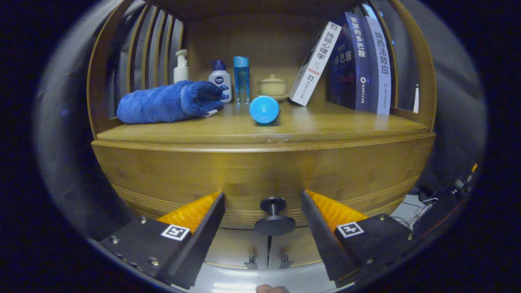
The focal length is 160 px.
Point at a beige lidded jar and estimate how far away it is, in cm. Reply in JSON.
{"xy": [272, 86], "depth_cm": 35.5}
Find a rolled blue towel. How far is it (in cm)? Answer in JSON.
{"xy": [166, 103], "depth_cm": 17.3}
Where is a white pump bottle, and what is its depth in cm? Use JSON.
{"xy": [181, 67], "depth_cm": 32.8}
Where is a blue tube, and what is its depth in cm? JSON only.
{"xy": [241, 79], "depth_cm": 36.6}
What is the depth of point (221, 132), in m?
0.145
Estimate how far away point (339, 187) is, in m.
0.144
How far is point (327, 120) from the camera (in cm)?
18.8
